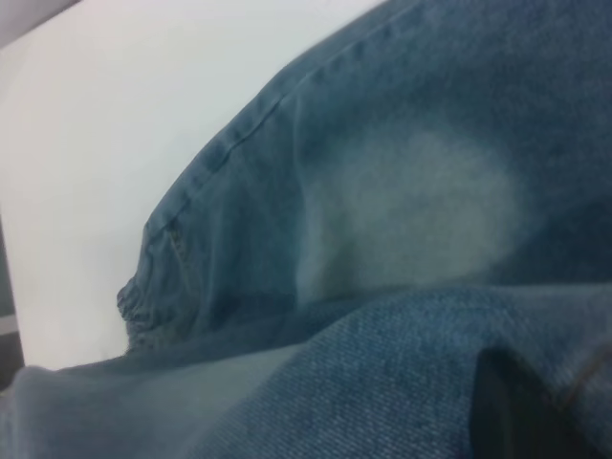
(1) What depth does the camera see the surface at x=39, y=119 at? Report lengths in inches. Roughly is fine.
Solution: about 26 in
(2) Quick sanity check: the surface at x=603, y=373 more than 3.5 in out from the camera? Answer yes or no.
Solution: yes
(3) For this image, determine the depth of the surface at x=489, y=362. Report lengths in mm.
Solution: about 119 mm
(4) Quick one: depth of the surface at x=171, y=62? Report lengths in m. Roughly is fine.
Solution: about 0.47 m
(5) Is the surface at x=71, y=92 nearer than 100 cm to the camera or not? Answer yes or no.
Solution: yes
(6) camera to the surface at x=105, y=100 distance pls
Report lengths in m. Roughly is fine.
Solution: about 0.55 m
